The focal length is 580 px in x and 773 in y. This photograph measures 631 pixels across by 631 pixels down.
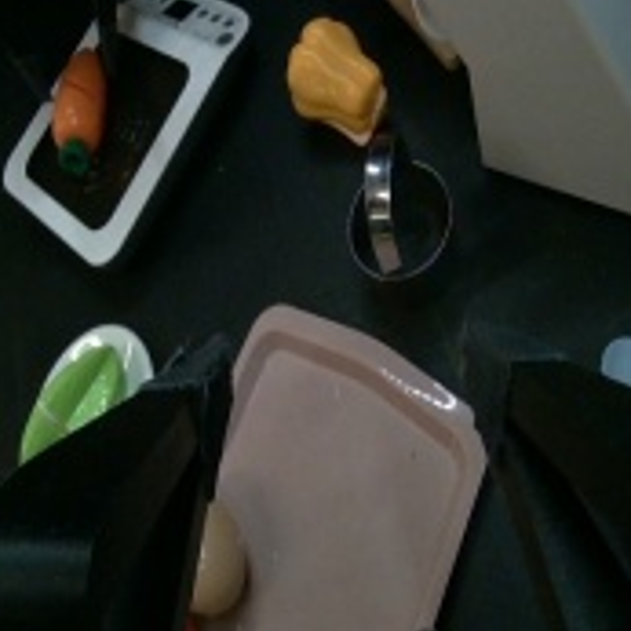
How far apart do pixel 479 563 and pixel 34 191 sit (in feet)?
1.231

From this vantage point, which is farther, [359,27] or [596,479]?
[359,27]

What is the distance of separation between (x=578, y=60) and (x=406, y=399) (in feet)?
0.472

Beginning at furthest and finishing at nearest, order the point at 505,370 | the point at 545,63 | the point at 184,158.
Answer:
the point at 184,158, the point at 545,63, the point at 505,370

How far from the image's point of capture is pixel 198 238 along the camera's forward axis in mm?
396

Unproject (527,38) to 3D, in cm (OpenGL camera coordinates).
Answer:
(9.3, 9.2, -24.7)

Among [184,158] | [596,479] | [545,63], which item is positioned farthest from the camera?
[184,158]

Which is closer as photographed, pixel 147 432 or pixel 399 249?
pixel 147 432

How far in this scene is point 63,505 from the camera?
8.0 cm

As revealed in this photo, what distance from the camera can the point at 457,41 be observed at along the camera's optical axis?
270 mm

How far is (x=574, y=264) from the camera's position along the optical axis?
293 millimetres

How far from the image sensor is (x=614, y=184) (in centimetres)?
27.8

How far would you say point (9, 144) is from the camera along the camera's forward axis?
20.80 inches

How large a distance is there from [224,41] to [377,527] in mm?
277

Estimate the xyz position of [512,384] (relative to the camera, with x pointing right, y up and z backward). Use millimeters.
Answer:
(40, -11, -118)

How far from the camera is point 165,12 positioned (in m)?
0.450

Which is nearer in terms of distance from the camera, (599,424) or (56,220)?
(599,424)

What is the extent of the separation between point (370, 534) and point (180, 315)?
16.9cm

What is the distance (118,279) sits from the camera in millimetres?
412

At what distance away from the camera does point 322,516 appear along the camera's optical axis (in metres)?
0.300

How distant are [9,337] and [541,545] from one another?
42.5 cm

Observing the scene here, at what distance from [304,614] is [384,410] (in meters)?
0.086

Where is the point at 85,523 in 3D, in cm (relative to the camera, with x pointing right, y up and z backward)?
(-3.0, -2.0, -7.6)
